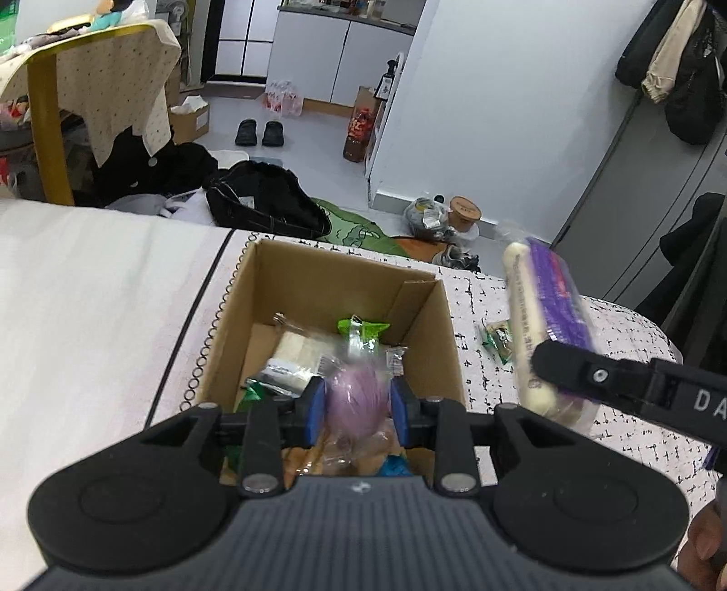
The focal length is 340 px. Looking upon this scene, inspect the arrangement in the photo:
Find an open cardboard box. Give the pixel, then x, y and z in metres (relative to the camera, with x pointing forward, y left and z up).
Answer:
[345,261], at (0.262, 0.011, 0.033)

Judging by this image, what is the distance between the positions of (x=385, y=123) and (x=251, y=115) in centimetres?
117.4

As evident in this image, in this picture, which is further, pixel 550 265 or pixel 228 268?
pixel 228 268

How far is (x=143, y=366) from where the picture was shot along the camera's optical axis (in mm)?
253

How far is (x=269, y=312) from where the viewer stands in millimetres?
299

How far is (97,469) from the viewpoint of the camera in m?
0.05

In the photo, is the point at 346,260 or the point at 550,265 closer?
the point at 550,265

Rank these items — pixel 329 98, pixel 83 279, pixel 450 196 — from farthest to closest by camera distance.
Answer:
pixel 329 98, pixel 450 196, pixel 83 279

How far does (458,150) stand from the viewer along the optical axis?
1.22 meters

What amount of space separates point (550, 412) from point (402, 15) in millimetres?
2737

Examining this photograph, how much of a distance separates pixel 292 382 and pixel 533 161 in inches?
55.34

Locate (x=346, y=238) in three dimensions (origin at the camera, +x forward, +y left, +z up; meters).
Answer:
(1.192, 0.046, 0.232)

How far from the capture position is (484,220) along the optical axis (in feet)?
4.68

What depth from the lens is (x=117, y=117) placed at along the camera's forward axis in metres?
0.66

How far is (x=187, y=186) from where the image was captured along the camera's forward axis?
3.436 ft

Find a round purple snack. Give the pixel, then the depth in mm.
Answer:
(356, 395), 134 mm

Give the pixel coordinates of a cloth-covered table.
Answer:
(91,82)

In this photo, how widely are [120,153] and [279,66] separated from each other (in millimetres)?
1584

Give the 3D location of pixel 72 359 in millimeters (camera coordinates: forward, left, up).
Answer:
(229, 269, -52)

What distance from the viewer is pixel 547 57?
85.7 cm
